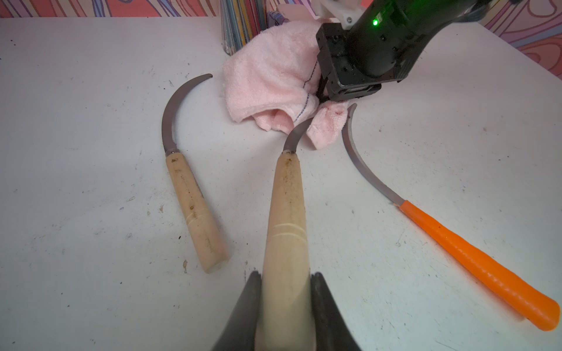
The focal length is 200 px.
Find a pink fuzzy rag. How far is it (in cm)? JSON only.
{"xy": [272, 72], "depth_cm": 23.1}
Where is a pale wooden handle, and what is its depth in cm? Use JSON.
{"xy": [209, 244], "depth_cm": 17.3}
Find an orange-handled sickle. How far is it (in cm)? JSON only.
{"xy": [486, 268], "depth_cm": 19.0}
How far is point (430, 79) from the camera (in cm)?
38.3
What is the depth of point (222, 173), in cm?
23.4
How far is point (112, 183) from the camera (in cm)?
21.5
